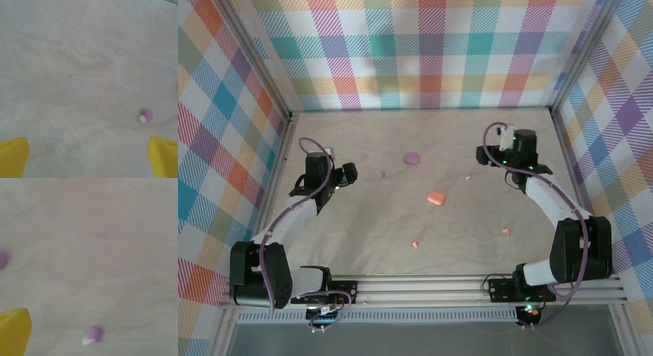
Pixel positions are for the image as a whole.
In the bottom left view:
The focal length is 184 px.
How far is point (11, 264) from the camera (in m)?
0.328
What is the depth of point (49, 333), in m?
0.256
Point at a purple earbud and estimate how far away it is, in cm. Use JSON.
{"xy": [94, 334], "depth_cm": 23.2}
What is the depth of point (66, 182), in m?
0.410
